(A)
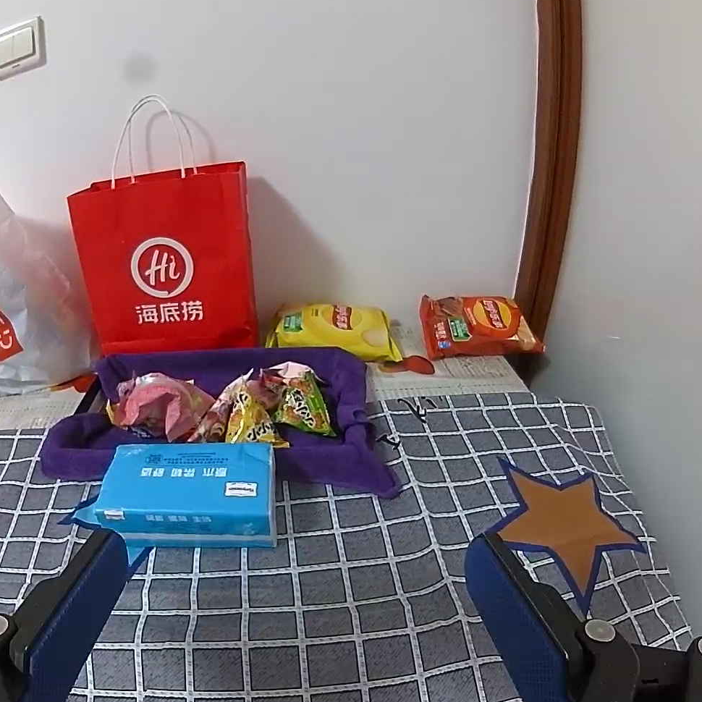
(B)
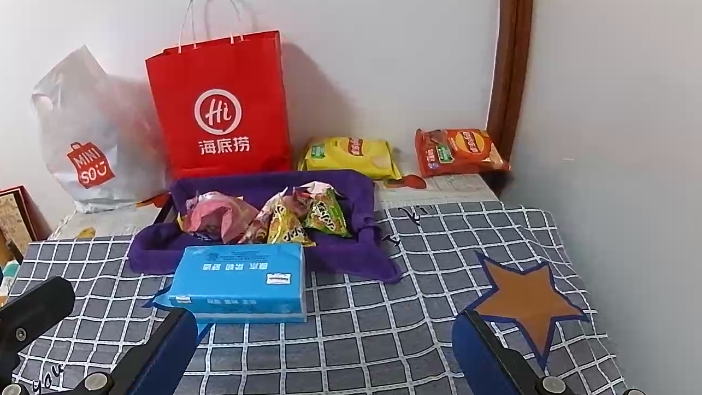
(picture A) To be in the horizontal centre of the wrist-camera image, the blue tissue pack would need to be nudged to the right.
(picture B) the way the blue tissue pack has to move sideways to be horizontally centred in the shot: right.
